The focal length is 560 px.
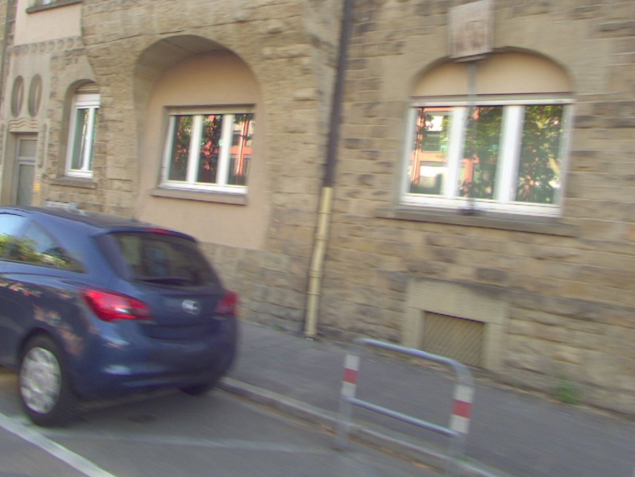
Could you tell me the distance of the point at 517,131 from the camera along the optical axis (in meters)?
6.89

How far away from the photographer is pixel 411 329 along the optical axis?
7108 millimetres

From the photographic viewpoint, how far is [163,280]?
4.05 m

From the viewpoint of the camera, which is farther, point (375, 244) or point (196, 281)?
point (375, 244)

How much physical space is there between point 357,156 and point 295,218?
1.20 m

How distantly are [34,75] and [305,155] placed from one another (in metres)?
7.73

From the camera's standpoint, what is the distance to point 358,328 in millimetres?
7489

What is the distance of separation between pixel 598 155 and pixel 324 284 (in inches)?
142

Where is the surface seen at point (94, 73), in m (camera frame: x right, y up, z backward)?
(-3.91, 2.77, -9.56)

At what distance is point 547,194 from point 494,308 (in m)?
1.52

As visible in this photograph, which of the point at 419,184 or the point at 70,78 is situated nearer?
the point at 419,184

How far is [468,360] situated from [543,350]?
87cm

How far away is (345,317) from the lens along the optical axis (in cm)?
759

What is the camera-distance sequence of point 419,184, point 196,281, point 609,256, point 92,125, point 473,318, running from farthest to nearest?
1. point 92,125
2. point 419,184
3. point 473,318
4. point 609,256
5. point 196,281

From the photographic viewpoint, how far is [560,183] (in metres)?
6.63

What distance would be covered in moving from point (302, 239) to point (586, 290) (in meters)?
3.51

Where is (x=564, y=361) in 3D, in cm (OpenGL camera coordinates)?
(263, -126, -621)

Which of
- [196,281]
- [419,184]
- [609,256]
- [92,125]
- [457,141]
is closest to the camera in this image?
[196,281]

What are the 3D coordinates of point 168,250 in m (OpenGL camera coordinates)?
(-1.18, -0.09, -4.36)

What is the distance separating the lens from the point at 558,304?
6.24m

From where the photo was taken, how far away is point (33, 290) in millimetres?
3904

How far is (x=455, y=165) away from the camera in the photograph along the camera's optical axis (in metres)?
7.25

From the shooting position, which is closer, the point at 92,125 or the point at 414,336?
the point at 414,336
